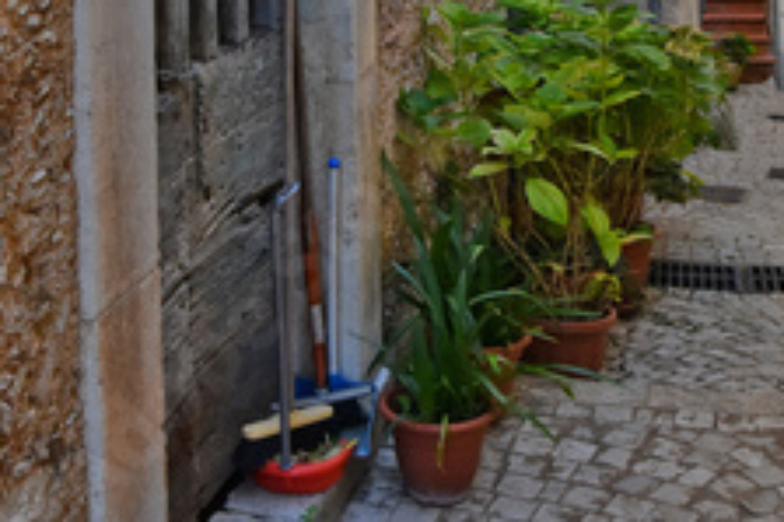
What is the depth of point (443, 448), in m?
3.830
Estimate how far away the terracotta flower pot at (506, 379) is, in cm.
435.9
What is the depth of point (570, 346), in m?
4.871
